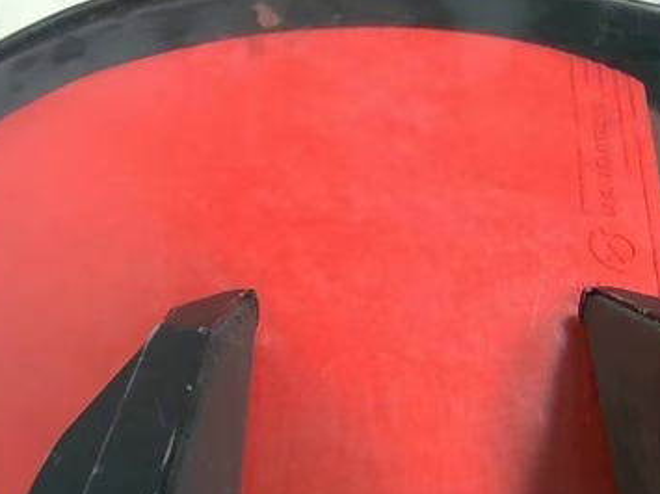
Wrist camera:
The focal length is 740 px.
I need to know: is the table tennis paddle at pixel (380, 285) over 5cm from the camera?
yes
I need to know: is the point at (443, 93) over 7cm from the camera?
yes
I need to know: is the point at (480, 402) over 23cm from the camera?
no
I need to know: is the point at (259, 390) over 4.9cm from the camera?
yes
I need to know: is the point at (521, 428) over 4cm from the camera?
yes
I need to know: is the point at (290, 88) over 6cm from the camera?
yes
